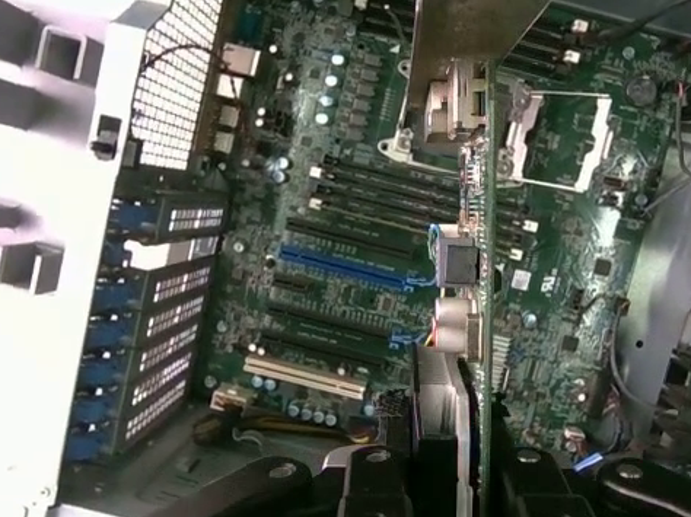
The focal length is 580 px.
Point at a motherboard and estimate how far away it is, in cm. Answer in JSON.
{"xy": [324, 293], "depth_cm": 40.5}
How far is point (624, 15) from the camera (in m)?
0.376
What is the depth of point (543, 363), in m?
0.407
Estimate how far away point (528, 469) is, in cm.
10.6
